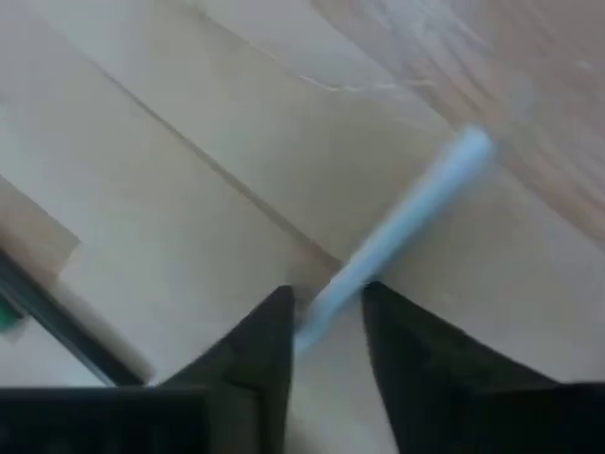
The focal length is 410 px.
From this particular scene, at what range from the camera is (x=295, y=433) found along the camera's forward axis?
111 millimetres

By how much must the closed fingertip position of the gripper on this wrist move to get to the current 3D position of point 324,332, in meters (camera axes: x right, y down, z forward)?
(-0.002, 0.007, -0.007)

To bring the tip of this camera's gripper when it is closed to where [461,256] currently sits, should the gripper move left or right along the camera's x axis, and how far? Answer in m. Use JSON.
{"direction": "right", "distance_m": 0.029}

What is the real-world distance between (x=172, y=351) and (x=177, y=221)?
0.035 metres

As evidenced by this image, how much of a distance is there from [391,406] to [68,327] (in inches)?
3.31

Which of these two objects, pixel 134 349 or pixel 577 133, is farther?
pixel 134 349

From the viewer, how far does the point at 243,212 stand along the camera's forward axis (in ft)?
0.315

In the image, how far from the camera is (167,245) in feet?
0.328

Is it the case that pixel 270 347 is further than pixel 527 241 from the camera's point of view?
No

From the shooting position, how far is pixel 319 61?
0.086m

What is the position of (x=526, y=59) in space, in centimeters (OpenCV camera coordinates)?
(4.5, -3.3, 8.2)

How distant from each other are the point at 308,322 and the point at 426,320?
0.031 metres

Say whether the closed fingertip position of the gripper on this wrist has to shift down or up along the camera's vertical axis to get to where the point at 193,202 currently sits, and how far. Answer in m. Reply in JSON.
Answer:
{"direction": "up", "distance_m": 0.025}

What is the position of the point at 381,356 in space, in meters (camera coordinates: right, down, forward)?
(0.018, 0.029, 0.092)

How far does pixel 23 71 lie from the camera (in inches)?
3.63

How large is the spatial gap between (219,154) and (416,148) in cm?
4.4

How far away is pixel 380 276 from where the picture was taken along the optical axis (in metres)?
0.097

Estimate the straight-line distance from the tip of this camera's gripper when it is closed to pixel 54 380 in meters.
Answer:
0.081

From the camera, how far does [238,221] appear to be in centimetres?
9.7

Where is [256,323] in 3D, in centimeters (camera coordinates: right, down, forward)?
(-0.9, 1.9, 8.0)

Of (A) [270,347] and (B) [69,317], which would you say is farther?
(B) [69,317]

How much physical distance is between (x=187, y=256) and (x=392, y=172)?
0.053 metres

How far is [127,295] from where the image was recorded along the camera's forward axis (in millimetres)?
102

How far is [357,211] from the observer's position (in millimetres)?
94
